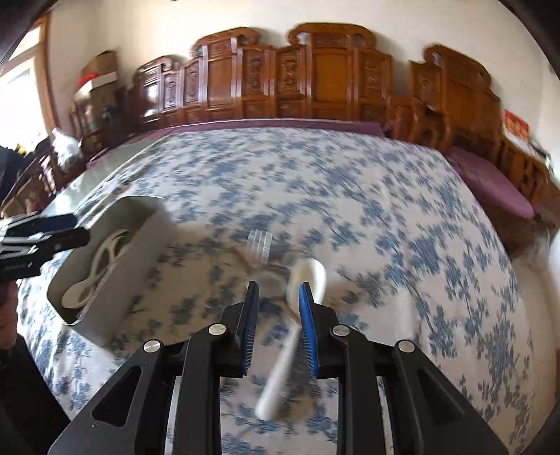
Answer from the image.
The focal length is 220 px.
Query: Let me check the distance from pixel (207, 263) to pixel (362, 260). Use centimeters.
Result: 18.1 centimeters.
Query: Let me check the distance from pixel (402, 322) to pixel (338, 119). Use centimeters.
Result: 118.2 centimeters.
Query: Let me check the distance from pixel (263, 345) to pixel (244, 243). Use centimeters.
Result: 13.0 centimeters.
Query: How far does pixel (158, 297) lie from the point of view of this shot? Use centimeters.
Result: 21.1 centimeters.
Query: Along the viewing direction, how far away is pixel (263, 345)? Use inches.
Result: 6.8 inches.
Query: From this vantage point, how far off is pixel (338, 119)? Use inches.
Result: 41.8 inches.
